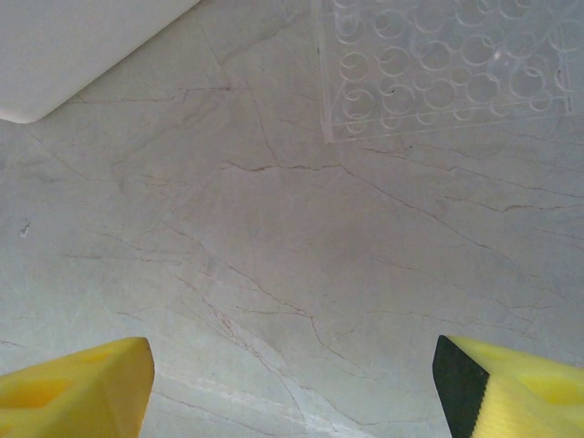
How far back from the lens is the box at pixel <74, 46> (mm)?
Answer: It's 196 mm away.
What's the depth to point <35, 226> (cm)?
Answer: Looks like 22.8 cm.
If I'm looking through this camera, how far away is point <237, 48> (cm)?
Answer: Around 21.7 cm.
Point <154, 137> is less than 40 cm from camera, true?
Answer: yes
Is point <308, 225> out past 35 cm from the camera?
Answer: no
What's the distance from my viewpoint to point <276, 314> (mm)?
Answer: That's 202 mm.
